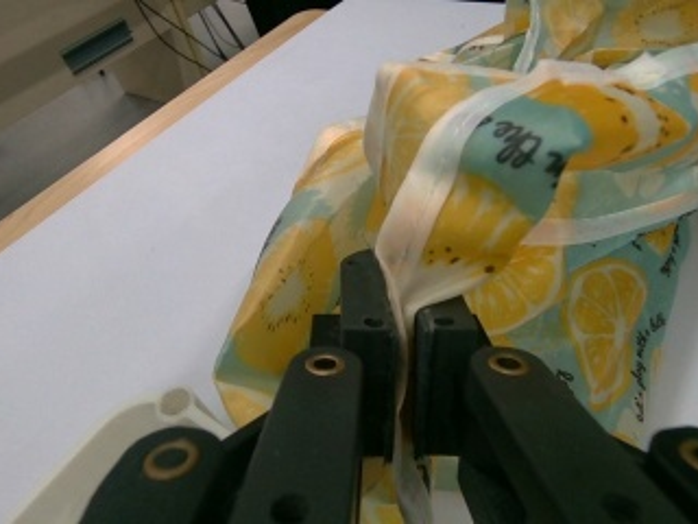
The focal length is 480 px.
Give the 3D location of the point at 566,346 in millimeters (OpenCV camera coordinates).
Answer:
(67, 26, 148)

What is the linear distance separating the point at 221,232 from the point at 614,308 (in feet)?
0.775

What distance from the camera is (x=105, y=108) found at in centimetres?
188.4

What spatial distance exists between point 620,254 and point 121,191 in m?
0.350

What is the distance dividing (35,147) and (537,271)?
211.1 centimetres

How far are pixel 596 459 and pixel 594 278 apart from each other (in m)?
0.112

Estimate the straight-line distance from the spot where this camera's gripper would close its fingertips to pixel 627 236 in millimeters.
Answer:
88

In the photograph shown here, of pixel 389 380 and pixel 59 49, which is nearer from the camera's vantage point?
pixel 389 380

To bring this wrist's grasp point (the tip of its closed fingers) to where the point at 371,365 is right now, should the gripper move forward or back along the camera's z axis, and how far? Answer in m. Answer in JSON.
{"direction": "back", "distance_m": 0.033}

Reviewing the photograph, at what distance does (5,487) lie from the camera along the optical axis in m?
0.222

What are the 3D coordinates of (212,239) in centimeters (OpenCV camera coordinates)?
(-9.1, -1.5, 31.4)

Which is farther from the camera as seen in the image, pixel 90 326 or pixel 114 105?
pixel 114 105

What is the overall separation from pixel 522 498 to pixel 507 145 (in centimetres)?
6.2

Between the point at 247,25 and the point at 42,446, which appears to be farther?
the point at 247,25

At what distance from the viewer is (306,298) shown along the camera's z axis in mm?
145

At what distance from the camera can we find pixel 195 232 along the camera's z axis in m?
0.321

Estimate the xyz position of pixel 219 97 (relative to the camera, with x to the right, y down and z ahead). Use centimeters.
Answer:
(-12.3, -15.6, 44.5)

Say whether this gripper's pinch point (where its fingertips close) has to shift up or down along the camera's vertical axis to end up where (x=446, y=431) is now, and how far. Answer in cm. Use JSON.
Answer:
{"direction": "down", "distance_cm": 2.2}

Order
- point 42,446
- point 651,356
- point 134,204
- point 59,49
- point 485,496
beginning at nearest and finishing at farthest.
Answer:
point 485,496
point 651,356
point 42,446
point 134,204
point 59,49

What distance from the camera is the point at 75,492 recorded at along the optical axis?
0.623 ft

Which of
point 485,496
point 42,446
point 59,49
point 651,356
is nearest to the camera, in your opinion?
point 485,496

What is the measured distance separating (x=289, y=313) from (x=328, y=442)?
3.44 inches

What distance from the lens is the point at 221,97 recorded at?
0.445m

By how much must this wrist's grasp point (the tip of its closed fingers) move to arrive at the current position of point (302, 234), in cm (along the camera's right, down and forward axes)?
(-2.2, -1.6, 2.7)

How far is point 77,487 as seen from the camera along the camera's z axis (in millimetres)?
190

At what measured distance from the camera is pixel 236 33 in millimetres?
1727

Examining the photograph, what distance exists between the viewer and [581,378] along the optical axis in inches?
6.05
